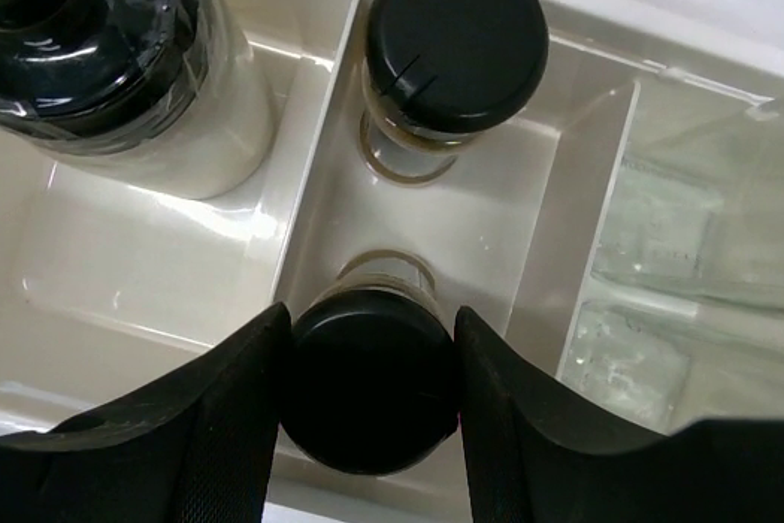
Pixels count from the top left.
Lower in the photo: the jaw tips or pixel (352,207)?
the jaw tips

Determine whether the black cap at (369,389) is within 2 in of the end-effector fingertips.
yes

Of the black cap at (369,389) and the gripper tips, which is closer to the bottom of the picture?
the black cap at (369,389)

